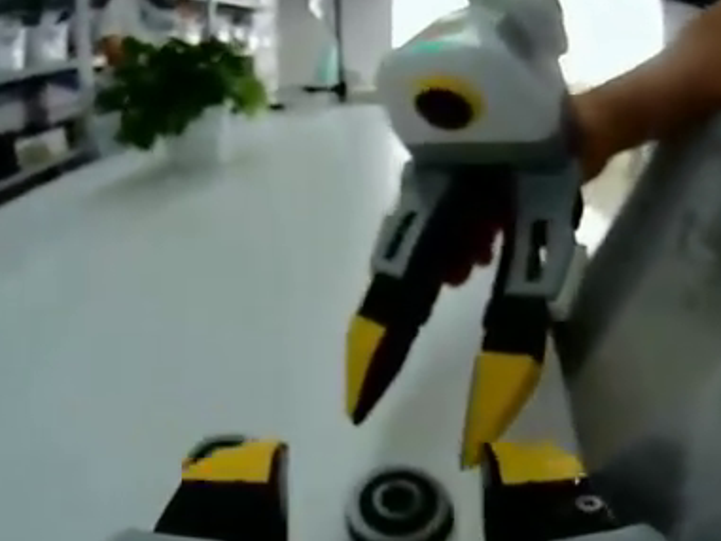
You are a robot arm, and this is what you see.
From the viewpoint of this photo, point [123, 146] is 1167 millimeters away.
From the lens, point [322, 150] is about 848 millimeters away.
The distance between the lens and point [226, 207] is 540 millimeters.
